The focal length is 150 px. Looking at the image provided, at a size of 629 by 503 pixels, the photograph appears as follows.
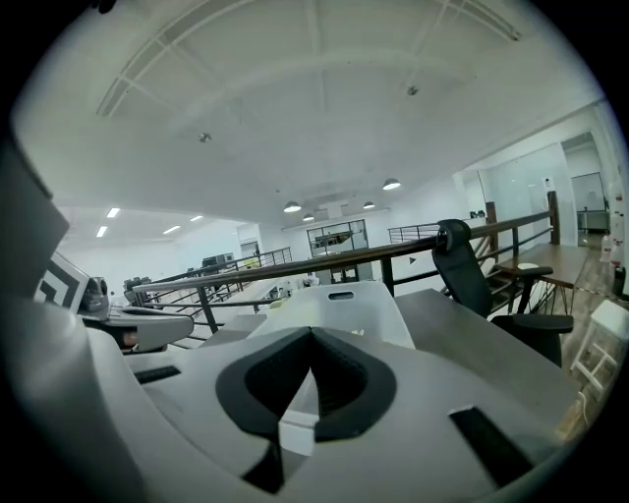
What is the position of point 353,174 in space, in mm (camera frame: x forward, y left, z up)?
(4719, -1355, 2658)

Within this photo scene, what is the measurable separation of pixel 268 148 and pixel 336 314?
3680 millimetres

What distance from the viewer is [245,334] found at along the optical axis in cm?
61.4

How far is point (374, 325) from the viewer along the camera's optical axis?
37.5 cm

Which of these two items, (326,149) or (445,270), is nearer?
(445,270)

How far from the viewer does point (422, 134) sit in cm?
268.1

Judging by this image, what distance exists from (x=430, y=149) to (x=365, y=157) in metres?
1.84

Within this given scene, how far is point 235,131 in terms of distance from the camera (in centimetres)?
211.5

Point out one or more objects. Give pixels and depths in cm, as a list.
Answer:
- basket (339, 305): 43.2 cm

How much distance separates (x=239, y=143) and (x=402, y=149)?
14.225ft

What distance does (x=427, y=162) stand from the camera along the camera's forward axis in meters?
3.14

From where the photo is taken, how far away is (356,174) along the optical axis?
4.75m

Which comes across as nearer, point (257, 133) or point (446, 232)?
point (446, 232)

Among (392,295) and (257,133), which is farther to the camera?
(257,133)

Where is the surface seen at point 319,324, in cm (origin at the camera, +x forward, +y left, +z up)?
(44.2, -1.8, -23.5)

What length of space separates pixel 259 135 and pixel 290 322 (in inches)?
134.50

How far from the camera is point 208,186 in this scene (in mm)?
2583

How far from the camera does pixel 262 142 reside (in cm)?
267.2
